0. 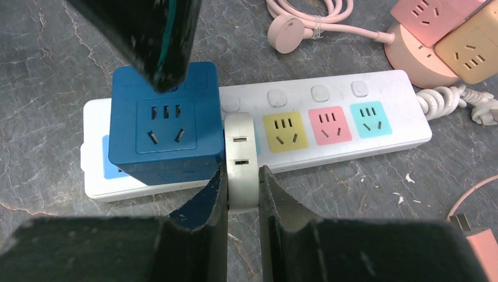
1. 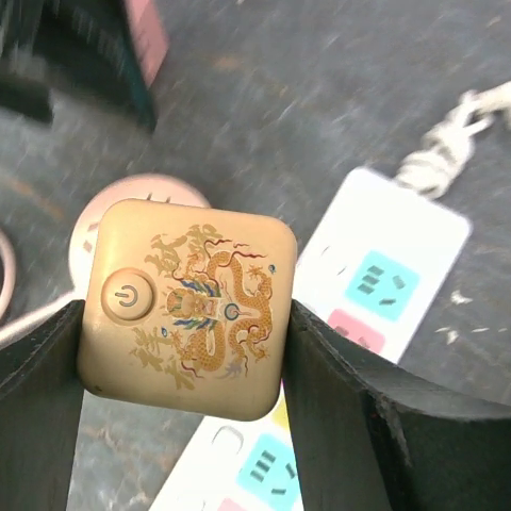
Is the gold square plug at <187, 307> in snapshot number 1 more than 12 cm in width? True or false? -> False.
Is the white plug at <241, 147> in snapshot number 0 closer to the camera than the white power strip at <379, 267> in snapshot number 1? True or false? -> True.
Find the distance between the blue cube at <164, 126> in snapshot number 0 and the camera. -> Roughly 13 cm.
